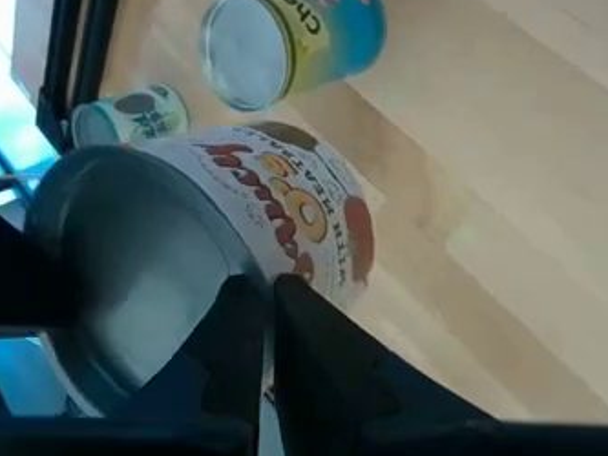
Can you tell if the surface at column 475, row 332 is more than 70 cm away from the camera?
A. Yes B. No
B
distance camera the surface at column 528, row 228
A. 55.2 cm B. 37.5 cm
B
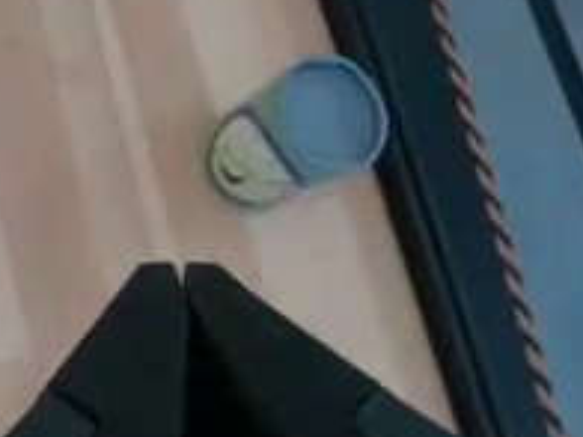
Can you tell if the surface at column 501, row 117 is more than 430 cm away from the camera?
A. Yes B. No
B
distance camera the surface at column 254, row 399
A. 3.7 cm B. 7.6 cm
B
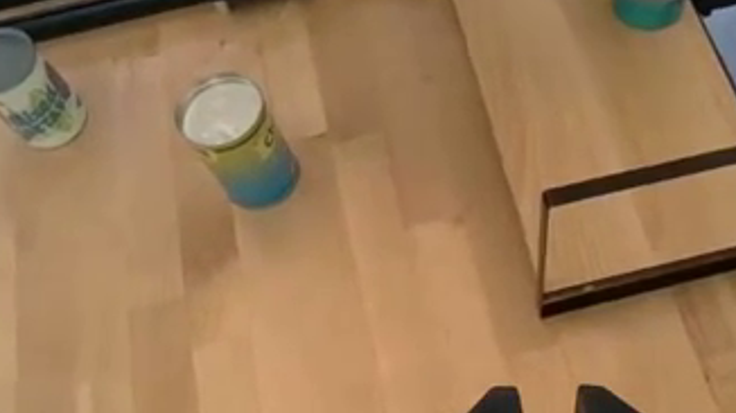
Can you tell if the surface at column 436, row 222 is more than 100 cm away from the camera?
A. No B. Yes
A
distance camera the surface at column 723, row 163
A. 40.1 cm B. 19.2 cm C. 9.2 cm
A
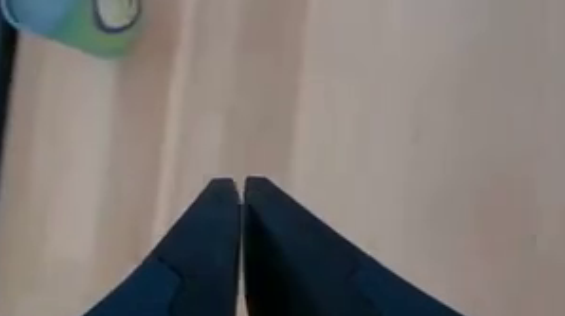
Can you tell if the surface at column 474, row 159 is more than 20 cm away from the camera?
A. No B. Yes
B
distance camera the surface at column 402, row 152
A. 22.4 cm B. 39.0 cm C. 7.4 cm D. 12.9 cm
B
